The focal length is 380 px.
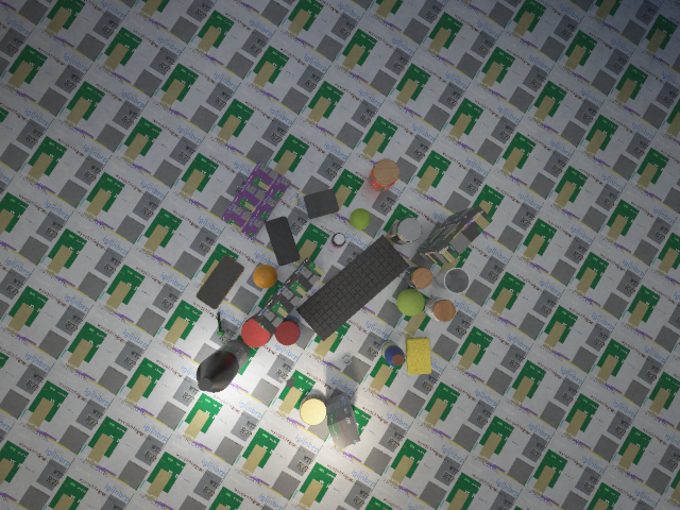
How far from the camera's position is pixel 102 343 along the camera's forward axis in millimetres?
1149

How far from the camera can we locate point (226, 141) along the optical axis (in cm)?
119.0

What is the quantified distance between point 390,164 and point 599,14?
3.008 feet

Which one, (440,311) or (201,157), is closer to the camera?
(440,311)

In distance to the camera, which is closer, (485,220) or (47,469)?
(485,220)

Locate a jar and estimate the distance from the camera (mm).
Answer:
(288,330), 1085 mm

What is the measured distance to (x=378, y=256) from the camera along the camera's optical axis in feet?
3.894

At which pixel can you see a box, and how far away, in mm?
[454,235], 999 mm

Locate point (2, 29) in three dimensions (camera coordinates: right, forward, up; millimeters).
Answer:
(-1033, 1165, 691)

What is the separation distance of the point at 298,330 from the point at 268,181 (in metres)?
0.461

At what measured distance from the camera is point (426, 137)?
1225mm

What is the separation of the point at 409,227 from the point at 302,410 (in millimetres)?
628

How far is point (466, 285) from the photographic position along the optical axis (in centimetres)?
110.8

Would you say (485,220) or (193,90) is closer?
(485,220)

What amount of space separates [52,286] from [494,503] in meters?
1.518

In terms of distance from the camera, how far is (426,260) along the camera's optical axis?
1.206 meters

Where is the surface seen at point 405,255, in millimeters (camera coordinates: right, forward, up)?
(208, 1209, -2)

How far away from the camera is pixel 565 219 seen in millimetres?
1241

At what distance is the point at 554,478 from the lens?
3.970 ft
